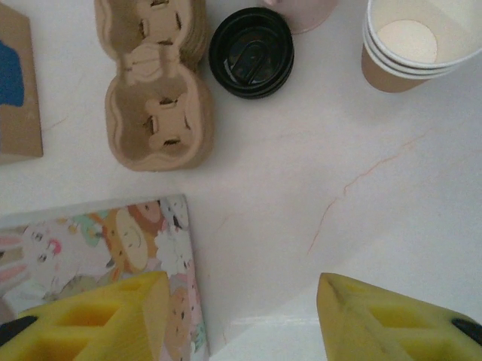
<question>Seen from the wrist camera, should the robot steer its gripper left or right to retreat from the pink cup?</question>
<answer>left</answer>
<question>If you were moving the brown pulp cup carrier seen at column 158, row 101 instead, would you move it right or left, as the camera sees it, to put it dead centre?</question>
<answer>right</answer>
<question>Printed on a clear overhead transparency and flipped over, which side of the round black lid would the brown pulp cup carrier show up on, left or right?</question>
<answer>right</answer>
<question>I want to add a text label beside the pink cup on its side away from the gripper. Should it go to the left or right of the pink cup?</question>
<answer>right</answer>
